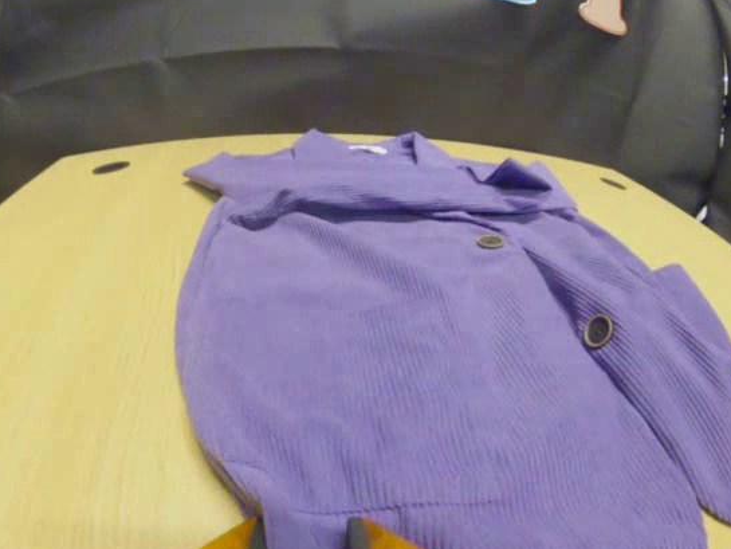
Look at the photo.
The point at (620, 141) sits 89 centimetres from the camera.
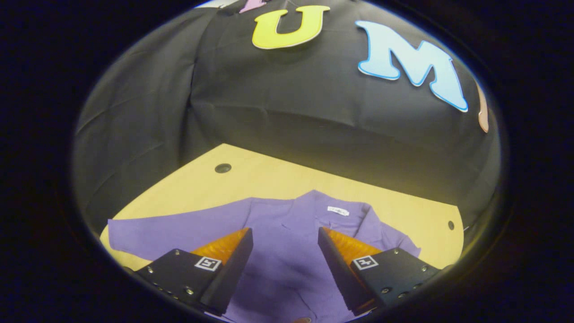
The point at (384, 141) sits 33 centimetres from the camera.
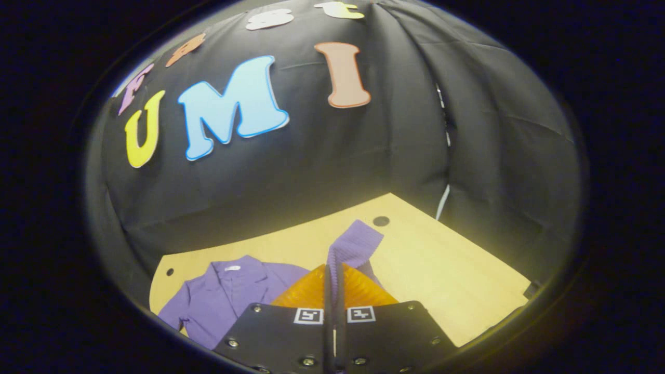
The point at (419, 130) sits 50 centimetres from the camera.
